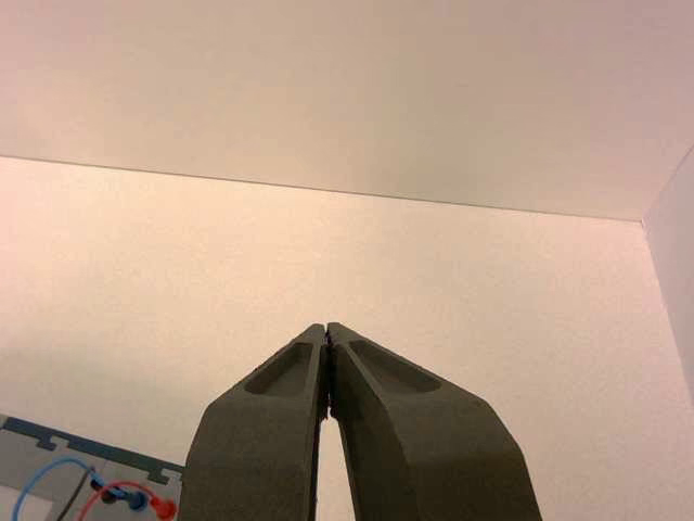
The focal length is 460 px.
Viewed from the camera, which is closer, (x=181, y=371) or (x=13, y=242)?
(x=181, y=371)

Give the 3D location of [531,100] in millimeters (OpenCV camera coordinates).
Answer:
(195, -170, 508)

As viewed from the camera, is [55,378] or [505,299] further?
[505,299]

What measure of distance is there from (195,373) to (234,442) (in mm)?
437

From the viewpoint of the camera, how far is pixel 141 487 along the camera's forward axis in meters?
0.33

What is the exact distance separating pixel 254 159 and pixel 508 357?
15.66 inches

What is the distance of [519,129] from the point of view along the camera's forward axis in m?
0.54

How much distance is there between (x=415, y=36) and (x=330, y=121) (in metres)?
0.14

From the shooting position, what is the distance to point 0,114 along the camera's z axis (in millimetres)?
621

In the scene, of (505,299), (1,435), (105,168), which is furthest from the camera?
(105,168)

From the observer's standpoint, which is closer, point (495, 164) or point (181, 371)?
point (181, 371)

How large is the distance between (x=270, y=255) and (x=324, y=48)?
0.809 ft

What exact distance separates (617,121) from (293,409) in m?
0.55

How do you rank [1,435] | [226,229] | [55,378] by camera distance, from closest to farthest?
[1,435], [55,378], [226,229]

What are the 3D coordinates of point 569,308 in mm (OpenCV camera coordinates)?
(246, 54, 538)

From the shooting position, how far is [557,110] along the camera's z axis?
0.51 metres

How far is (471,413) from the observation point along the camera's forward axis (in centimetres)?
8.1

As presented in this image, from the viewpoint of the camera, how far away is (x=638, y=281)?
0.56m

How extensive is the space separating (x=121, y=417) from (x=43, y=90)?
450mm

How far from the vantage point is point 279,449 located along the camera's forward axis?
7.1 centimetres

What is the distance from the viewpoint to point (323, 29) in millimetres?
477

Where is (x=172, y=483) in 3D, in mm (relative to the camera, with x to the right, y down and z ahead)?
(-130, 167, 332)

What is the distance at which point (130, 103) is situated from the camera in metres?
0.58
